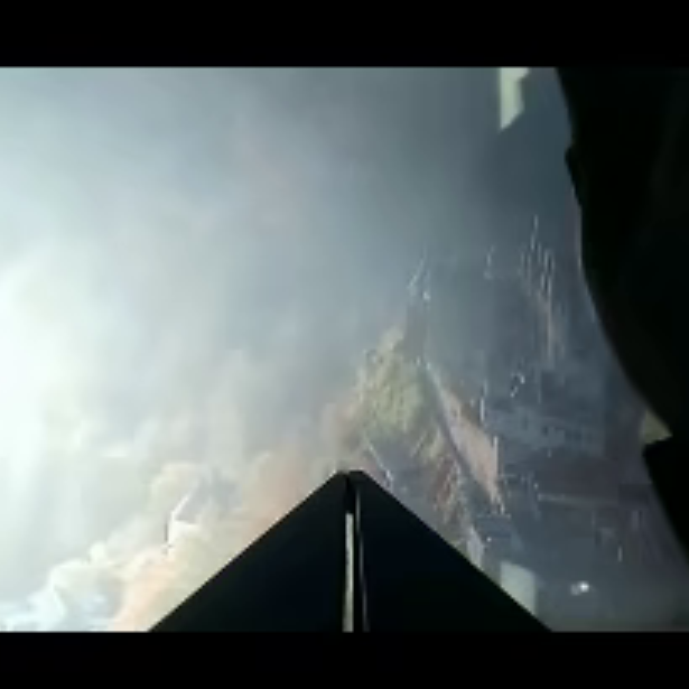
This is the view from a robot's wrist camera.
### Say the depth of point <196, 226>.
It's roughly 269 millimetres from the lens.

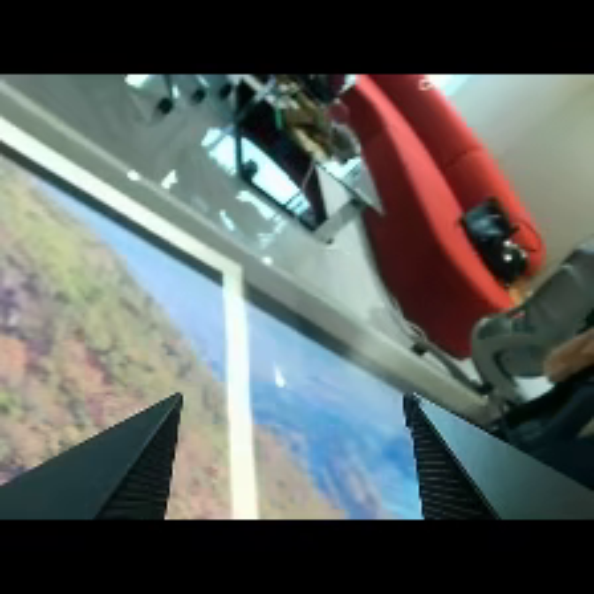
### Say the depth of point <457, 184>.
It's roughly 5198 millimetres from the lens.

